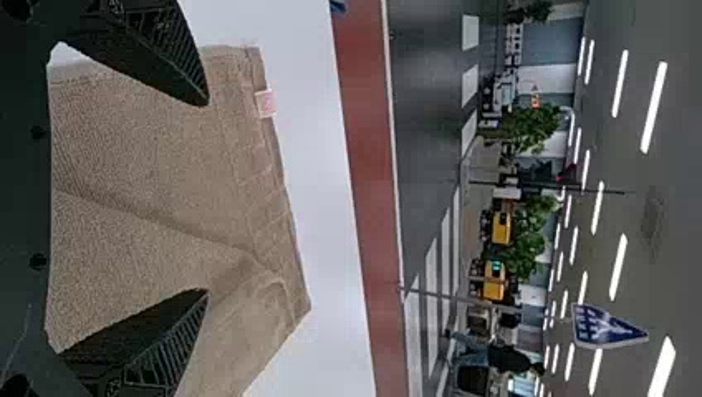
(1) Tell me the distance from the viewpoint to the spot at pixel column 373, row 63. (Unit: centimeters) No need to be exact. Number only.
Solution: 271
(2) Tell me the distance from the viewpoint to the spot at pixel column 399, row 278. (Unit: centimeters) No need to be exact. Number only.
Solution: 373
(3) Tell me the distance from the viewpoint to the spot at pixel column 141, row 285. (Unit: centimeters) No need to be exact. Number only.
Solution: 25
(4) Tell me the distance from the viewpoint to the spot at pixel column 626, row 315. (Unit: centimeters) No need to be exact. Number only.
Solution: 537
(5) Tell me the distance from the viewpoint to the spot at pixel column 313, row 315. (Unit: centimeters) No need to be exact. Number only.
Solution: 51
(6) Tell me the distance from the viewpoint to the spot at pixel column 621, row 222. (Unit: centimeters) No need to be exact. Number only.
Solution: 602
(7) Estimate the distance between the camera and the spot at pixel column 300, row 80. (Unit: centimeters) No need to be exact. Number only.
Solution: 43
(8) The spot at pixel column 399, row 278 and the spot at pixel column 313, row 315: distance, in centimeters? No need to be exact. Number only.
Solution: 334
